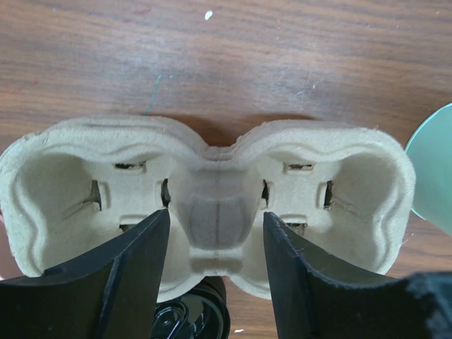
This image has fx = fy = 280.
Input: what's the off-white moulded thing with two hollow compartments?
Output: a cardboard cup carrier
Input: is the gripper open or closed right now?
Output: it's open, with a gap between its two fingers.
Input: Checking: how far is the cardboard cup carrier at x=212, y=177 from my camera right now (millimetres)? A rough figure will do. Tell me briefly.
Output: About 142 mm from the camera.
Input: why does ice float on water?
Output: ice is less dense than liquid water because water expands when it freezes.
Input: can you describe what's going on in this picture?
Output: a pale, moulded drink carrier with two compartments sits on a brown wooden surface. two dark gripper fingers reach in from the bottom of the view, and there's a light green object at the right edge. something black and shiny is partly visible near the bottom.
